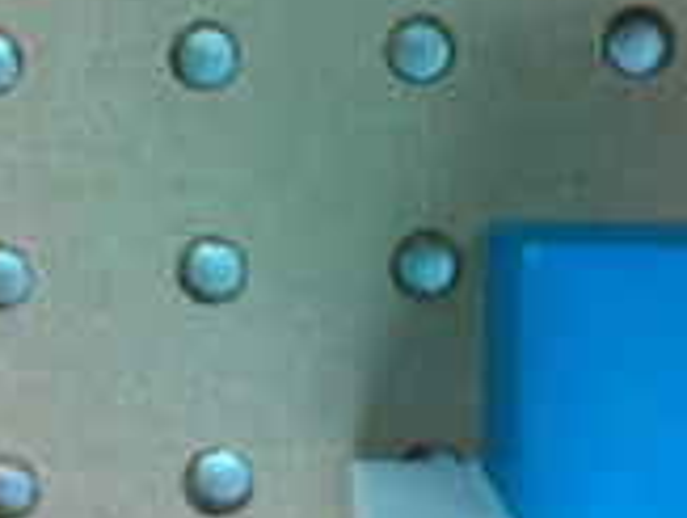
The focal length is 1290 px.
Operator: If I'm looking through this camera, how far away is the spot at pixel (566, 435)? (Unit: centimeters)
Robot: 12.1 cm
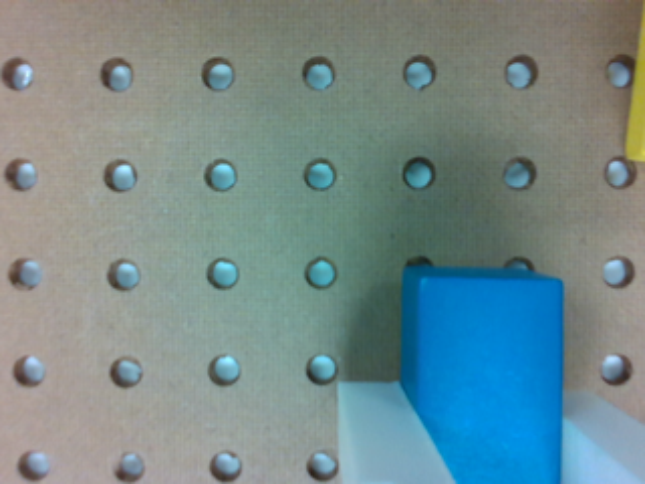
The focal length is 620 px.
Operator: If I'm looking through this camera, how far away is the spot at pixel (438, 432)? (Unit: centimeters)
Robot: 12.1 cm
